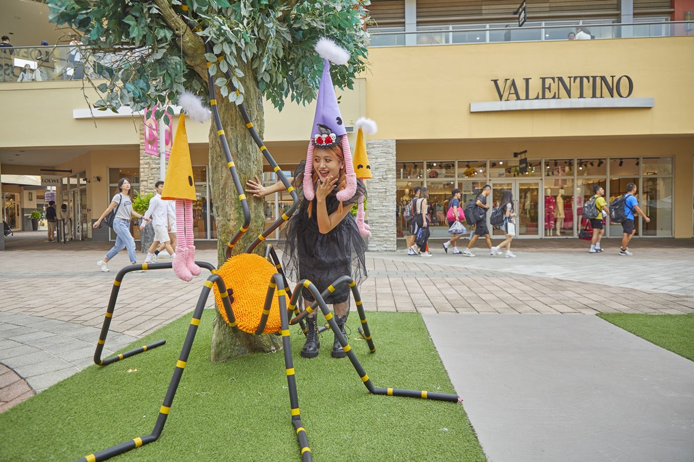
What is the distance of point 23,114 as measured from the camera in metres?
12.7

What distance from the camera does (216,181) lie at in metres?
3.06

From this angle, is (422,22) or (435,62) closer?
(435,62)

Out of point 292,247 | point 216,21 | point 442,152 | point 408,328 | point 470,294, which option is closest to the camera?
point 216,21

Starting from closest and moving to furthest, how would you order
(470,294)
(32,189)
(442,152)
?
(470,294), (442,152), (32,189)

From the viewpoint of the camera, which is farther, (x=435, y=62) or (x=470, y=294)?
(x=435, y=62)

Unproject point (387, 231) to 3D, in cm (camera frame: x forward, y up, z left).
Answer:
(1198, -1, -122)

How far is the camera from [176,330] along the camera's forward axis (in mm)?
3908

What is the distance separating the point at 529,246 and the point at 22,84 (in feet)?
55.3

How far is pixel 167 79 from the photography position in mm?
2465

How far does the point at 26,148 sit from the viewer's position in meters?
13.3

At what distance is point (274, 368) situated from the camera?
9.57 ft

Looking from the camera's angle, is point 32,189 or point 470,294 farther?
point 32,189

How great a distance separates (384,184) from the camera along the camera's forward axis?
12047 millimetres

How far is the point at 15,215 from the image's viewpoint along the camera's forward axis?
3453 centimetres

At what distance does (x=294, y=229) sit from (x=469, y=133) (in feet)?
34.0

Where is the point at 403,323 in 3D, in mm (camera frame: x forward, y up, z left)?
(4078, -945, -574)

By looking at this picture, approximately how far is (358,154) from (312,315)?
4.36 ft

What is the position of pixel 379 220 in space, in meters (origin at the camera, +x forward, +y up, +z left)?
(12.01, 0.30, -0.96)

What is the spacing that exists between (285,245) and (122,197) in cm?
589

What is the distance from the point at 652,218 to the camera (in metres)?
15.3

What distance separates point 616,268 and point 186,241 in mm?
8198

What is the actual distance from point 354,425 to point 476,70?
12224 mm
